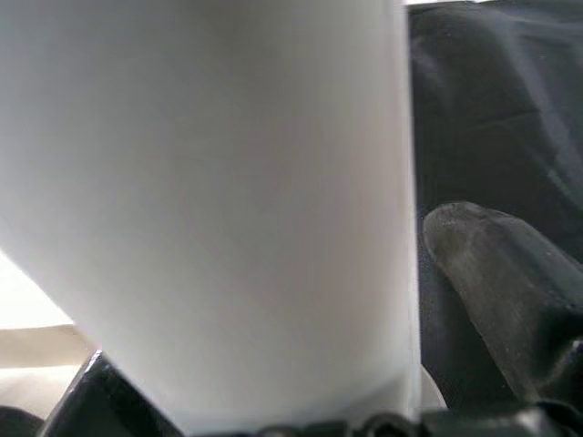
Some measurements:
The spot at pixel [49, 243] is at a depth of 59 mm.
The depth at the spot at pixel [82, 306] is 61 mm.
Measured from the camera, the spot at pixel [328, 320] is 67 mm away.
Between the spot at pixel [82, 306] and the spot at pixel [178, 200], the distance is 27 mm.
The straight-line distance between the spot at pixel [86, 307] and the spot at pixel [328, 320] is 41 mm.
